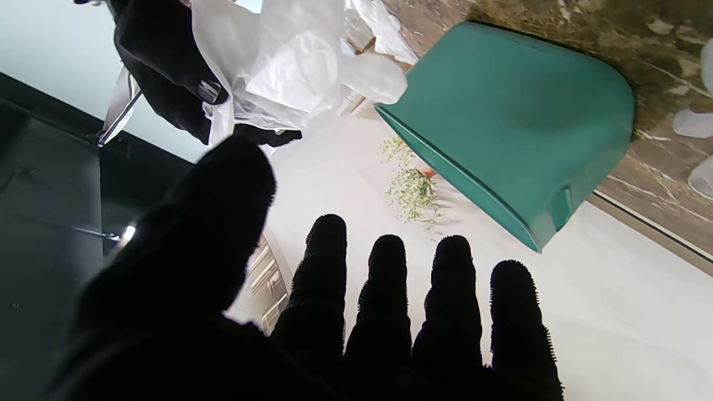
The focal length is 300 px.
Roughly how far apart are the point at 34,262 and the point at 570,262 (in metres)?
2.995

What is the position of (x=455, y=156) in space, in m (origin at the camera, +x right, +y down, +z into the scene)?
(0.085, -0.044, 0.273)

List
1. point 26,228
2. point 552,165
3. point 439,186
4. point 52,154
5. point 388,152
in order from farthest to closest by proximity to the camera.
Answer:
point 52,154 → point 26,228 → point 388,152 → point 439,186 → point 552,165

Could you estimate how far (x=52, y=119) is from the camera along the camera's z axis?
2701mm

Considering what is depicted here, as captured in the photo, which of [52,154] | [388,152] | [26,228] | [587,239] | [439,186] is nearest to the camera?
[587,239]

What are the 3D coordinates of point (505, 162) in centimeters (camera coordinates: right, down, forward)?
(11.9, -3.5, 25.1)

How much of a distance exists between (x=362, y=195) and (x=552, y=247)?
469 millimetres

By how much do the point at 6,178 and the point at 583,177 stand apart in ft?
11.368

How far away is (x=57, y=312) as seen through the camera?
1.946m

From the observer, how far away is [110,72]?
101.12 inches

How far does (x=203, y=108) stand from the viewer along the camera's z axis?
21.9cm

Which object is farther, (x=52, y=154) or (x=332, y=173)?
(x=52, y=154)

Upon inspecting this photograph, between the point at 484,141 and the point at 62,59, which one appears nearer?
the point at 484,141

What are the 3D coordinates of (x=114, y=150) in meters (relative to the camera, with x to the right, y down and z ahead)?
(-2.390, -0.537, 2.923)

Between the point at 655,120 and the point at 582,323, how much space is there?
0.348m

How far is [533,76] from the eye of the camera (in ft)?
0.883

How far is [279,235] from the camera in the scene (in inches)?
38.86

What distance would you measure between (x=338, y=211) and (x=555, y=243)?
536 millimetres

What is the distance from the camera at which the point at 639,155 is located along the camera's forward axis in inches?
12.53

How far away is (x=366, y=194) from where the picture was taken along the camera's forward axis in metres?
0.847

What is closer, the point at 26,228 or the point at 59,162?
the point at 26,228

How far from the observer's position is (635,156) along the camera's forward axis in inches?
12.72

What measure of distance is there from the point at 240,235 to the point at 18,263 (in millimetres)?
2954
